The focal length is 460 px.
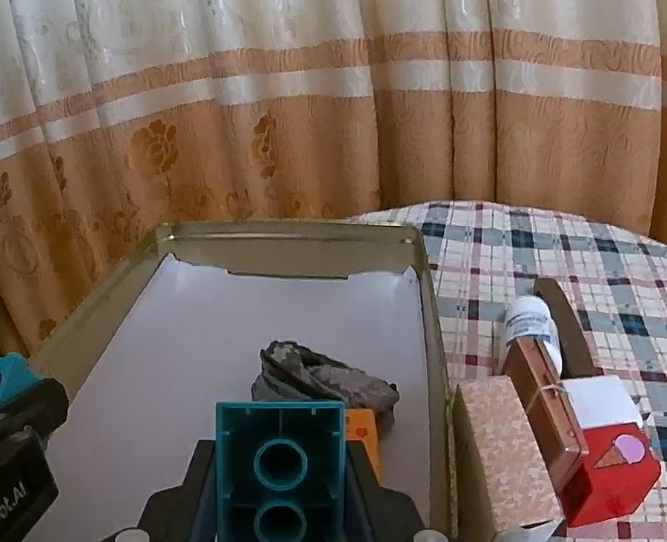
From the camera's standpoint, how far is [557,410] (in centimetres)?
16.6

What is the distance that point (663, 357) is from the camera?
242 millimetres

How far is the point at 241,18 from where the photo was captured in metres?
0.45

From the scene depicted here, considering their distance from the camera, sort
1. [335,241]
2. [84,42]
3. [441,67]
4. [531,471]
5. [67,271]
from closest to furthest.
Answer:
[531,471] < [335,241] < [441,67] < [84,42] < [67,271]

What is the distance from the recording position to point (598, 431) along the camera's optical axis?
16.7cm

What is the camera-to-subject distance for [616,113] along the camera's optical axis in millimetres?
379

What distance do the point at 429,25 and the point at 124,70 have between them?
15.36 inches

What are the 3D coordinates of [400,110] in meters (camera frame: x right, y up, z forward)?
(0.077, 0.180, 0.484)

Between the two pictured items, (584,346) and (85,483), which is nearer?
(85,483)

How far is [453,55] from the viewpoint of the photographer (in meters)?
0.43

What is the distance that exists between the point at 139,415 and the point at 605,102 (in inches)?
19.30

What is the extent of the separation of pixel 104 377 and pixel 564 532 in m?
0.26

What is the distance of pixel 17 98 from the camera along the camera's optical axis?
2.073 ft

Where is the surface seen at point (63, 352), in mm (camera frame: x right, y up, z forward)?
(-148, -42, 216)

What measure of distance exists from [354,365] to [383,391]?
5.5 centimetres

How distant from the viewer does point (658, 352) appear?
0.25 meters

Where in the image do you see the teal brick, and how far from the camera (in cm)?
(279, 511), 10.1 cm

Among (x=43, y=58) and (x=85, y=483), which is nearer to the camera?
(x=85, y=483)
